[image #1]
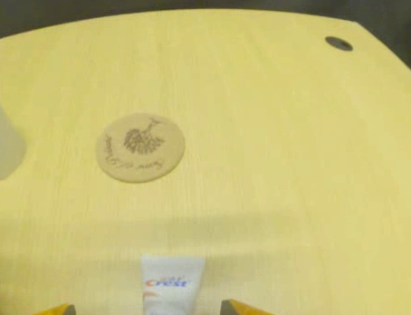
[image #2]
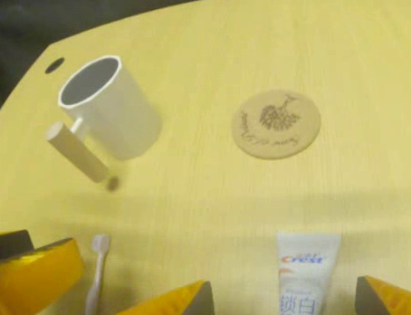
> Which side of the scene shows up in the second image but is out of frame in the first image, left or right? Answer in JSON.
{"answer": "left"}
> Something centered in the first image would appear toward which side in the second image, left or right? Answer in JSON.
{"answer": "right"}
